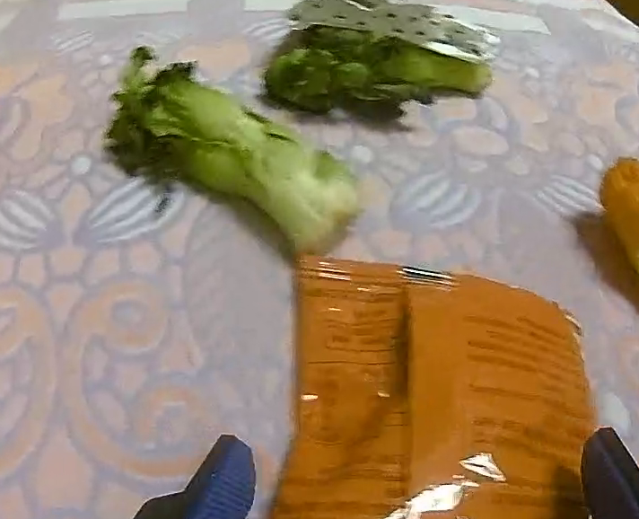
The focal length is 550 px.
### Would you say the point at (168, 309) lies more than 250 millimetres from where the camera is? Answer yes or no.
No.

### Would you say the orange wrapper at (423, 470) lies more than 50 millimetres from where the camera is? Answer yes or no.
Yes.

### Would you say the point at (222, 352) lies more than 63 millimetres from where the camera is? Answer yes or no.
Yes.

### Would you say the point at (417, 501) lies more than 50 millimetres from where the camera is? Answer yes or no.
Yes.

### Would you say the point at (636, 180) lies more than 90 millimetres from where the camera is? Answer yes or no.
Yes.

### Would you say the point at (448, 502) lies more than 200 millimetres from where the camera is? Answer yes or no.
No.

